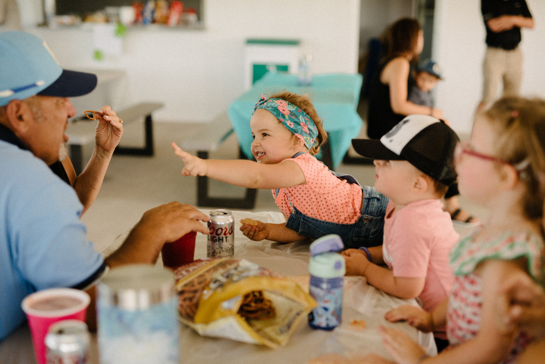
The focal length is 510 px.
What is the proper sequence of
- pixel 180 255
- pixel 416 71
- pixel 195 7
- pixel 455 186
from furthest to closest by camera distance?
1. pixel 195 7
2. pixel 416 71
3. pixel 455 186
4. pixel 180 255

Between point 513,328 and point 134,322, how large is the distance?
0.62 metres

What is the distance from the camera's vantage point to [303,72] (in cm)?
422

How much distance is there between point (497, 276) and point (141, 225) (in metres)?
0.78

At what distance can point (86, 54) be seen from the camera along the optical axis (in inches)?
276

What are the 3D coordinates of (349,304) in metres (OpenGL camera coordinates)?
(0.18, -0.29, -1.19)

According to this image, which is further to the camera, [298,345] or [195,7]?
[195,7]

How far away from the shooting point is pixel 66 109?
1.19m

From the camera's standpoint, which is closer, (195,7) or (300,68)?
(300,68)

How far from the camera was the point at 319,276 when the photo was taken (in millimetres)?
1003

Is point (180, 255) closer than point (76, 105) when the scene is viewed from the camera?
Yes

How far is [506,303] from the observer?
2.72ft

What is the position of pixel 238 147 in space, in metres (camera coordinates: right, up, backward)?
(-0.33, 0.34, -5.02)

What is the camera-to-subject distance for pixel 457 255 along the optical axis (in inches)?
38.4

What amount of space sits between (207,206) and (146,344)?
3085 millimetres

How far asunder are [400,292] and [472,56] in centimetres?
577

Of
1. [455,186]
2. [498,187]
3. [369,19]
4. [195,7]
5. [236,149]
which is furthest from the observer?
[369,19]

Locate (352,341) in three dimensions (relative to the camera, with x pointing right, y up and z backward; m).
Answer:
(0.16, -0.33, -1.04)

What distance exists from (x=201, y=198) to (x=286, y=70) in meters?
3.22

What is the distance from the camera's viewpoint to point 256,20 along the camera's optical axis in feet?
21.9

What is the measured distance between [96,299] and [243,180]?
1.93ft

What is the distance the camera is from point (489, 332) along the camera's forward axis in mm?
871

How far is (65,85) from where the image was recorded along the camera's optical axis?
1.17m
